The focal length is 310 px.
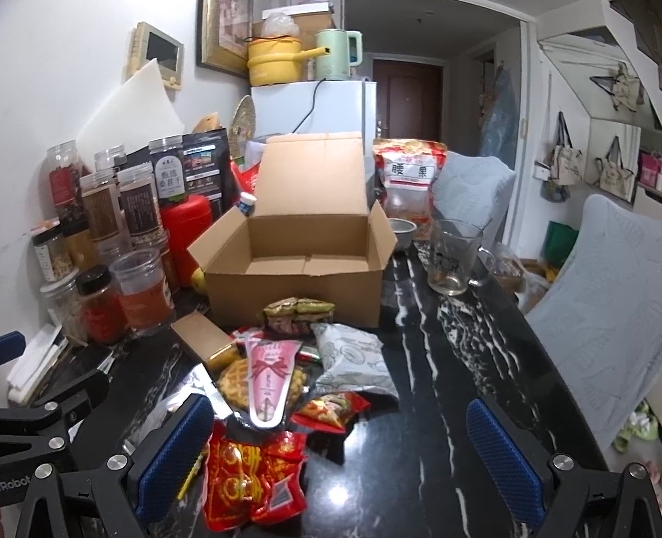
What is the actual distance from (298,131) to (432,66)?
3269 millimetres

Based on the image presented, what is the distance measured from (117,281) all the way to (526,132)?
2252 millimetres

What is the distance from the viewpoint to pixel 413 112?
3.562 meters

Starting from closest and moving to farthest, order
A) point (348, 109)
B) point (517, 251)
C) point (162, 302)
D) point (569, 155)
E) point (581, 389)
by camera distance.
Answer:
1. point (162, 302)
2. point (581, 389)
3. point (348, 109)
4. point (569, 155)
5. point (517, 251)

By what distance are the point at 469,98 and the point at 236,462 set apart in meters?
3.768

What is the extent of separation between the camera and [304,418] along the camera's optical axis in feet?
0.826

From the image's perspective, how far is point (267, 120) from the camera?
1166 millimetres

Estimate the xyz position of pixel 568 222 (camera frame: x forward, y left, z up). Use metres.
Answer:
(1.844, -1.823, 0.424)

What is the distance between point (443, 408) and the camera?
0.282m

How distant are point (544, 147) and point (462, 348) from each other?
81.01 inches

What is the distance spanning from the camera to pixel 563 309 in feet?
1.979

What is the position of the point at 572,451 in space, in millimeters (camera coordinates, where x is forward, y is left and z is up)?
(203, -254, -182)

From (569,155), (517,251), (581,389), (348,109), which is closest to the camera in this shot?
(581,389)

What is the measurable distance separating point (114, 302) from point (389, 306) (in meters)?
0.420

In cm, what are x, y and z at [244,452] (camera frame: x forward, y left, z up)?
(21.0, 7.2, -14.6)

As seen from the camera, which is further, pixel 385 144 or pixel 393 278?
pixel 385 144

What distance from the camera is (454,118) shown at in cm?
326.3

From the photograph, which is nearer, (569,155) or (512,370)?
(512,370)

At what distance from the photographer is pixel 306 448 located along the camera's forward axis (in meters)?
0.247

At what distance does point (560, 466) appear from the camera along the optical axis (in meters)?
0.052

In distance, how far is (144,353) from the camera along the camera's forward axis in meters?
0.364

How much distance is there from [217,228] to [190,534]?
0.423 metres

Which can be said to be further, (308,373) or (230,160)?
(230,160)
